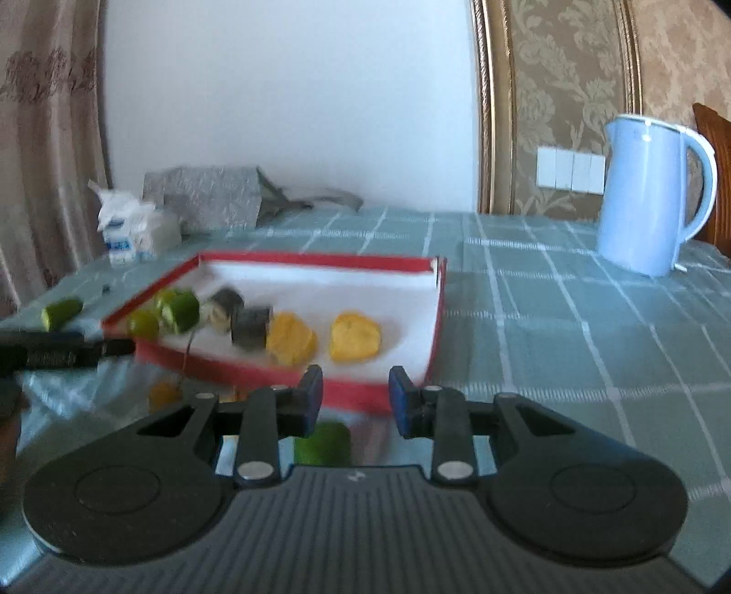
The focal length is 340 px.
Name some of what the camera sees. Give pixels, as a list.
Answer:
- box (293, 379)

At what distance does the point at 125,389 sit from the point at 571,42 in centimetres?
92.7

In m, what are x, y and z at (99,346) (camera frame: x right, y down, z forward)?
(-0.178, 0.038, 0.184)

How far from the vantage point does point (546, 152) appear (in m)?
0.598

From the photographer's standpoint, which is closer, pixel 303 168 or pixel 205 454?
pixel 205 454

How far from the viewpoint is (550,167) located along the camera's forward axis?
1.997ft

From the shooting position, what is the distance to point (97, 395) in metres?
0.226

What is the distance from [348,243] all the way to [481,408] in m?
0.439

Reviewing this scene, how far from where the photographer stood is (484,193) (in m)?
0.668

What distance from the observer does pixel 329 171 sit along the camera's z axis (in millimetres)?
822

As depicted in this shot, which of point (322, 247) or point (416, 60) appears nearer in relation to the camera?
point (322, 247)

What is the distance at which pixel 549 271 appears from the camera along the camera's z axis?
1.276ft

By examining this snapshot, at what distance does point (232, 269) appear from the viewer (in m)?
0.416

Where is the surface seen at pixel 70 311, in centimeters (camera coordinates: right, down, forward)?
(-39.0, 2.7, 34.0)

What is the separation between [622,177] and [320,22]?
0.744m

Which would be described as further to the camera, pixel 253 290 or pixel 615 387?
pixel 253 290

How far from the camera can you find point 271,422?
75mm

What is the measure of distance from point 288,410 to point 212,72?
100.8 centimetres
